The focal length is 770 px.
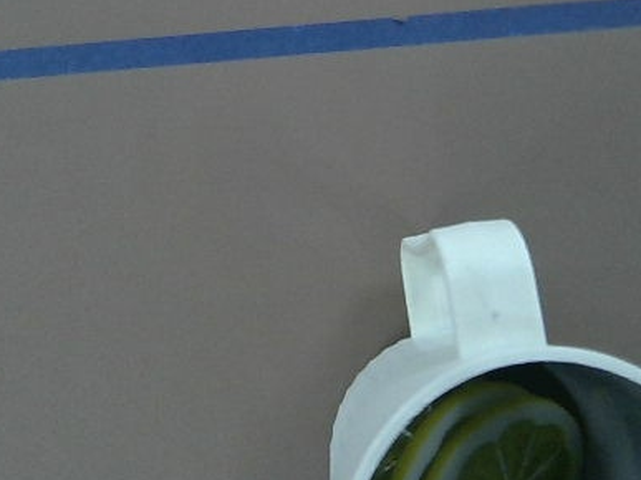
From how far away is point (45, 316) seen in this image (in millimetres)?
245

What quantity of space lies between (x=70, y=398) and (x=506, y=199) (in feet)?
0.500

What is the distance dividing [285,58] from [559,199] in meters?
0.099

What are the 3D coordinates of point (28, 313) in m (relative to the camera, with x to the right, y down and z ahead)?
(-0.093, 0.024, 0.245)

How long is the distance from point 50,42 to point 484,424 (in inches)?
7.03

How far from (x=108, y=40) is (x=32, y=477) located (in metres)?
0.142

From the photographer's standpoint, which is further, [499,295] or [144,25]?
[144,25]

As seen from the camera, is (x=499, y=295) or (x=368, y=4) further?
(x=368, y=4)

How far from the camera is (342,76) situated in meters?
0.249

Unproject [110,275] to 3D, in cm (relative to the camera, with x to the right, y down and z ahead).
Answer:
(-6.7, 1.1, 24.6)

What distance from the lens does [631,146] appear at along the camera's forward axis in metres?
0.250

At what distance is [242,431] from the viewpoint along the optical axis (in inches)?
9.66

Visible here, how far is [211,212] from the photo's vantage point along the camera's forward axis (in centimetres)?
24.7

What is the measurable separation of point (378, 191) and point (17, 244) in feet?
0.386

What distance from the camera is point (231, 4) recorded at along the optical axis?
0.819ft

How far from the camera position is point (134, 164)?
247mm

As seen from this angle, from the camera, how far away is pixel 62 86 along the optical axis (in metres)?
0.248

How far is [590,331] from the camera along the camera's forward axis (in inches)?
9.77

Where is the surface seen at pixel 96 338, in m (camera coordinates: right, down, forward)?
(-0.071, 0.031, 0.245)

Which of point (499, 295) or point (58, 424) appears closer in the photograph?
point (499, 295)

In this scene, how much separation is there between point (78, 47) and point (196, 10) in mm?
40
